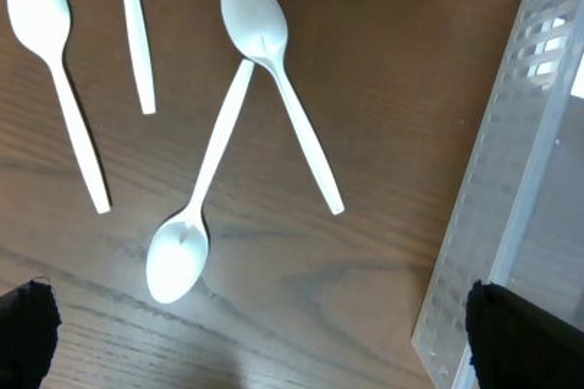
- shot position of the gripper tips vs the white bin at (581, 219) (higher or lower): Lower.
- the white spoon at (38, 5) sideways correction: Left: 13.7 centimeters.
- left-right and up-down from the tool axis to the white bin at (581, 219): Right: 21.7 centimeters, down: 11.0 centimeters.
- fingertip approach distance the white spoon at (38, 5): 23.0 centimeters.
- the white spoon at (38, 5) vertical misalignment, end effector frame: Up: 2.1 centimeters.
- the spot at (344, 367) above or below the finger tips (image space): Below.
